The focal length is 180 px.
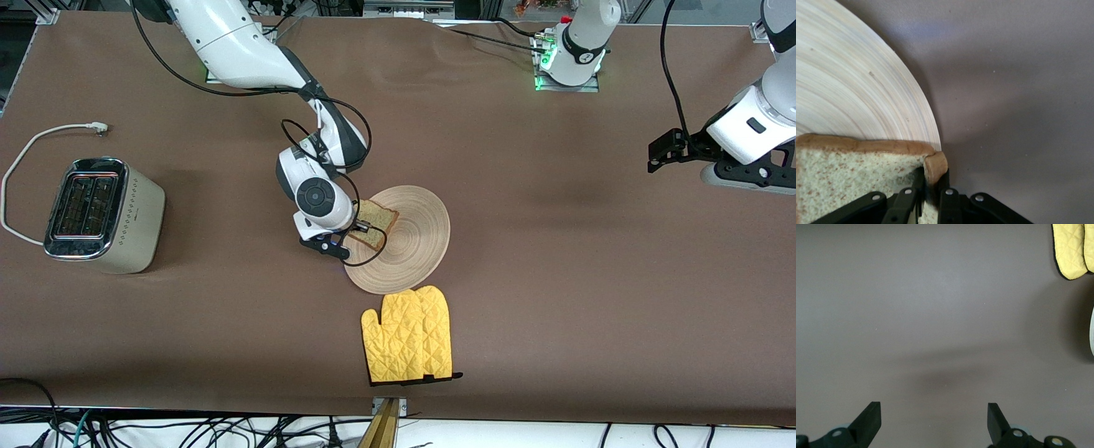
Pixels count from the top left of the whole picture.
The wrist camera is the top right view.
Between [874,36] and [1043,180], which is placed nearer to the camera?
[874,36]

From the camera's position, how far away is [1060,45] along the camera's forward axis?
14.3 cm

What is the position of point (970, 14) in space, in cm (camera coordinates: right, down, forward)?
(1.8, -7.4, 13.5)

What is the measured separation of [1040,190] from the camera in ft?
0.601

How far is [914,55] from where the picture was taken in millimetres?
142

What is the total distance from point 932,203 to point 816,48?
0.452ft

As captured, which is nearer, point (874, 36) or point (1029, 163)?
point (874, 36)

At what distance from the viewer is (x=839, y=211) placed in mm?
97

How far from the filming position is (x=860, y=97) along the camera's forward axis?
0.138m

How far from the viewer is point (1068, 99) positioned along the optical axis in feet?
0.513

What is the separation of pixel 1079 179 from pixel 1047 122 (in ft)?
0.250

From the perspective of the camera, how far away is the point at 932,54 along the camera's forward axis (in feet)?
0.467

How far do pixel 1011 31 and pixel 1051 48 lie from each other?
0.118ft

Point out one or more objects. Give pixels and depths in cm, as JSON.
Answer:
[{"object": "slice", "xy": [856, 173], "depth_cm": 14.1}]

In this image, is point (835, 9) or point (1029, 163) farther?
point (1029, 163)

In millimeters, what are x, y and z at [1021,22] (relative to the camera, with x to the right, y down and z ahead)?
(58, -70, 137)

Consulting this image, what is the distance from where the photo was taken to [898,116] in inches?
5.66

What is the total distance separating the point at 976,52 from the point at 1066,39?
0.236 ft
